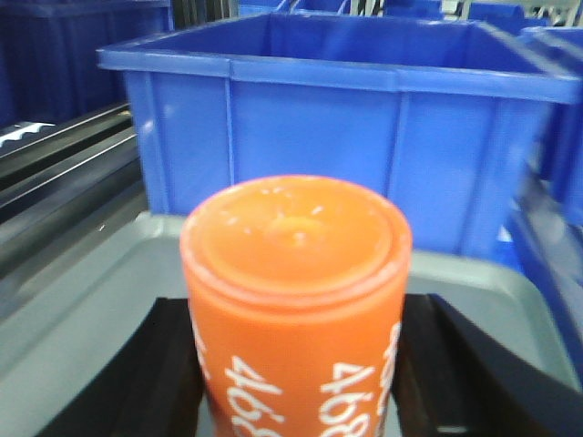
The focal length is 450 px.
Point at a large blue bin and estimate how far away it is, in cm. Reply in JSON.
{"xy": [424, 113], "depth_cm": 33.9}
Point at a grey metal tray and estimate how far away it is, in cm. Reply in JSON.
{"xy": [59, 339], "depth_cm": 30.8}
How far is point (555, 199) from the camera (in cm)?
49.8
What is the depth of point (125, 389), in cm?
8.0
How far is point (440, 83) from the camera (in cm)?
32.1
